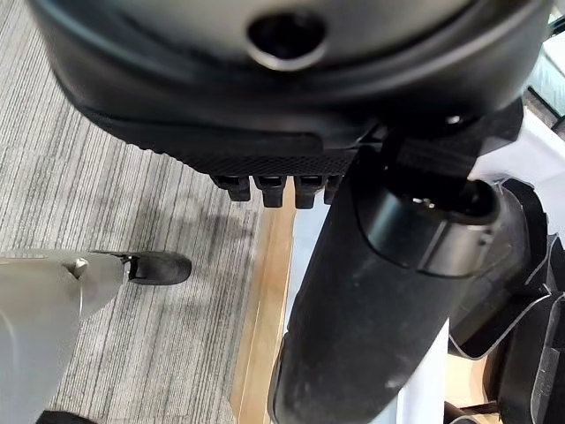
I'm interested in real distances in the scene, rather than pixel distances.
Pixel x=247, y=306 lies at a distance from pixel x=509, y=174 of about 0.553 meters.
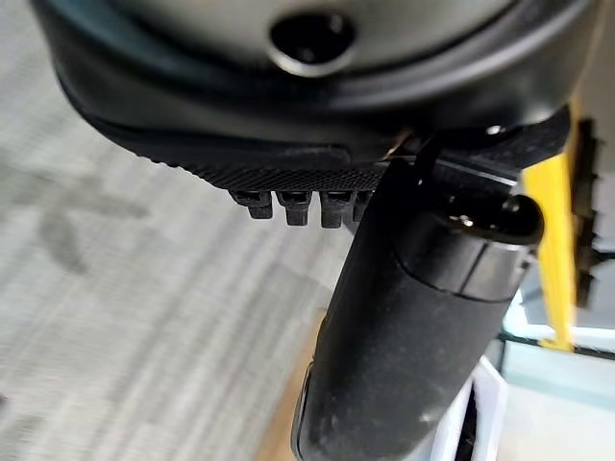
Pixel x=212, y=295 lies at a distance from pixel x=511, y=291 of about 0.742 meters.
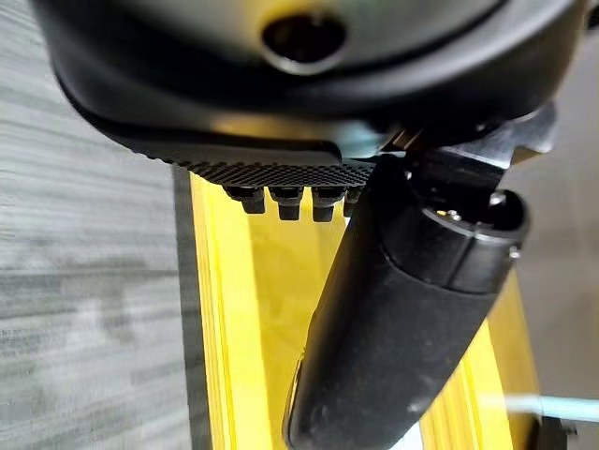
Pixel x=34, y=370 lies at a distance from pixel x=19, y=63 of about 0.550 meters.
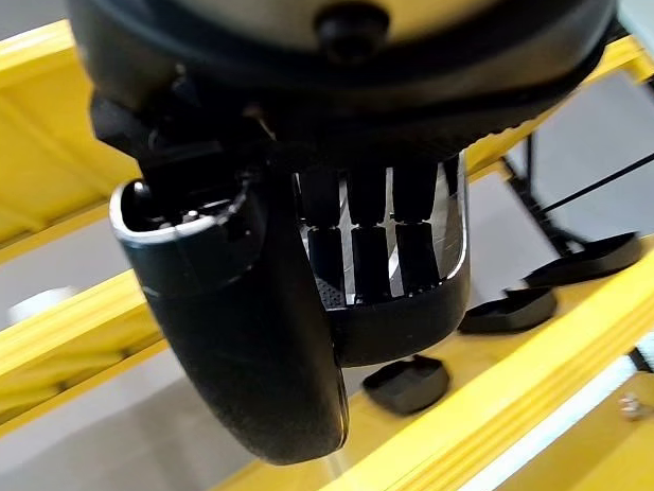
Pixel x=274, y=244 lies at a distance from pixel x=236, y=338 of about 0.022 meters.
